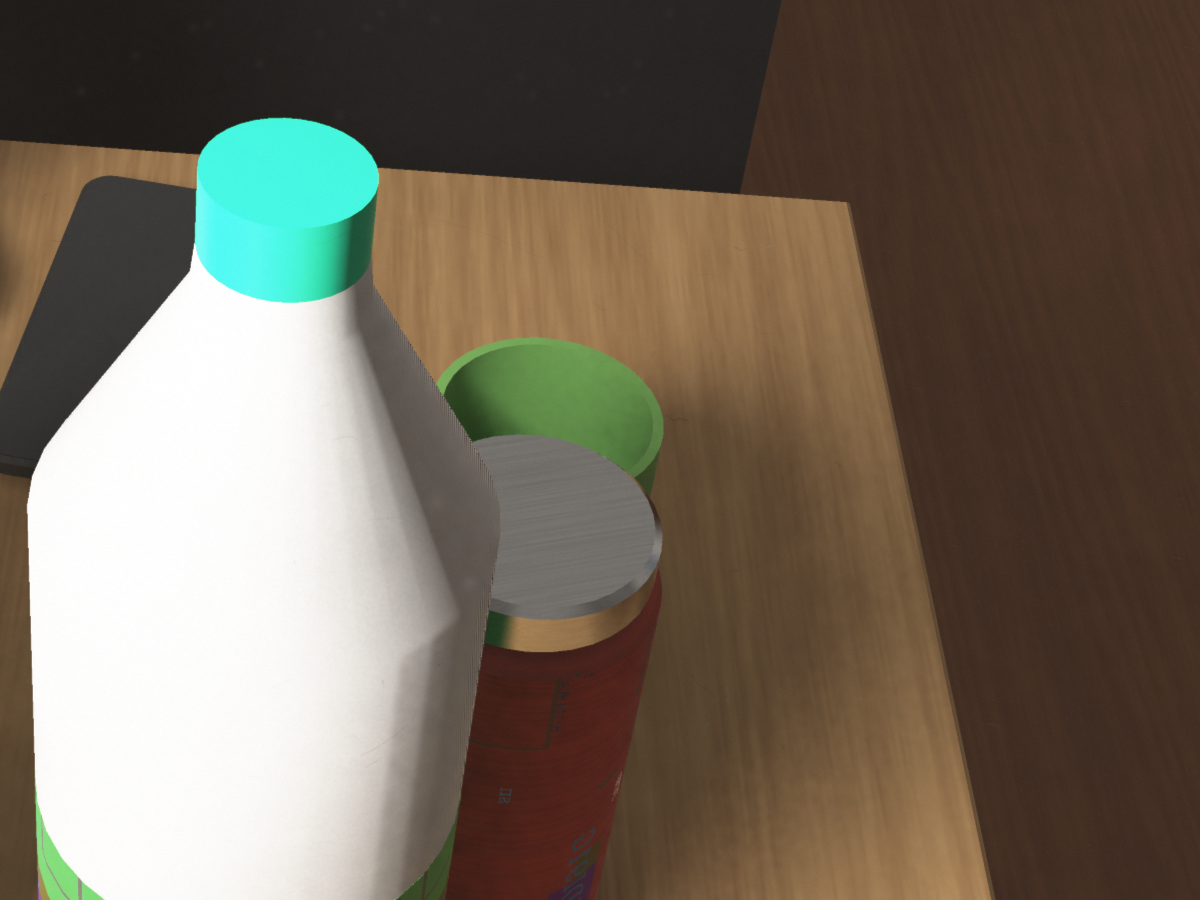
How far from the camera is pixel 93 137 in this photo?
3.931 feet

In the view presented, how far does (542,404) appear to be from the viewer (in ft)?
2.413

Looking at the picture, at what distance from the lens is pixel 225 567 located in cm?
43.3

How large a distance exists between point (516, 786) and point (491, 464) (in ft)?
0.257

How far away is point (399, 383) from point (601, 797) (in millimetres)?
215

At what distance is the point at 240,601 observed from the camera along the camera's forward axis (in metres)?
0.434

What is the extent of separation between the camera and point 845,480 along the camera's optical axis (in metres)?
0.842

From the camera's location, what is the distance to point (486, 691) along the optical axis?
583mm

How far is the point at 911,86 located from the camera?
2.230 metres

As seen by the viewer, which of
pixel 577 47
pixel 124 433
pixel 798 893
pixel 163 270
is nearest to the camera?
pixel 124 433

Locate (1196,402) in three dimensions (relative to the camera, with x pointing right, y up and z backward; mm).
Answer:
(467, 37, -1962)

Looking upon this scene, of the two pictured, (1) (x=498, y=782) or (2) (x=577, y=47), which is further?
(2) (x=577, y=47)

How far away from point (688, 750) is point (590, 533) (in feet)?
0.575

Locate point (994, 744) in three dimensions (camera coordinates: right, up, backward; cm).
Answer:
(26.3, -19.7, -167.2)

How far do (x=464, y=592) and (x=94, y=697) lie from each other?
0.229 ft

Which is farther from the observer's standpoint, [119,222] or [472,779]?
[119,222]

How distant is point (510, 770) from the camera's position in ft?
1.972
